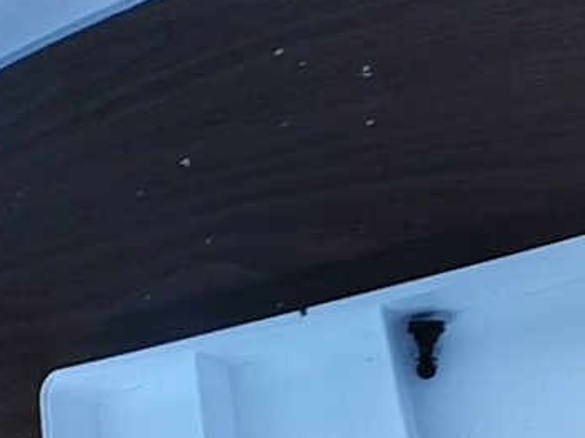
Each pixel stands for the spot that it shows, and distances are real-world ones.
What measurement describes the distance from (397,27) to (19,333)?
11.32 inches

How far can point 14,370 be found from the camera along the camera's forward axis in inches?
12.01

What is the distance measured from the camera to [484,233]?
0.807ft

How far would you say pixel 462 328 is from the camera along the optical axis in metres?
0.227

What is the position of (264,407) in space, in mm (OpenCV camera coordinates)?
(-14, 83, 242)

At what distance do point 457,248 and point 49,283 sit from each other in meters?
0.235

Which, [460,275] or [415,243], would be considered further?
[415,243]

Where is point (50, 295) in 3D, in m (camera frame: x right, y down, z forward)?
(-0.145, 0.042, 0.317)

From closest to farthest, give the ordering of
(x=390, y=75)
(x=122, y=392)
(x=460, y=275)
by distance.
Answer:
(x=460, y=275) → (x=122, y=392) → (x=390, y=75)

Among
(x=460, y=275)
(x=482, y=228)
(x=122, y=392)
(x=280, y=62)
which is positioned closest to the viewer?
(x=460, y=275)

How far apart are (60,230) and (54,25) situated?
21.3 cm

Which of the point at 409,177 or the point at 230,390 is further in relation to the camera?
the point at 409,177

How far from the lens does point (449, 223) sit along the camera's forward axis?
9.97 inches

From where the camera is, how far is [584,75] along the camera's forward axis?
0.263 m

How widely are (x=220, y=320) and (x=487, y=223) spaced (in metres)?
0.135

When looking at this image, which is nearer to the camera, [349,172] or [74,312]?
[349,172]

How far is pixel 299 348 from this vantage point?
24.4cm

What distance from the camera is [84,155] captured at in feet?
1.162

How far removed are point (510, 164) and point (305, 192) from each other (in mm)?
102

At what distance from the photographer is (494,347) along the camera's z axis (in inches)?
8.63

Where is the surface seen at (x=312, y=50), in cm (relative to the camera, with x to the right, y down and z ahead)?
(1.0, -9.9, 32.6)

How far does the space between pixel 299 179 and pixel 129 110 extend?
13.9cm

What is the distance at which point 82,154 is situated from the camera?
1.167 feet
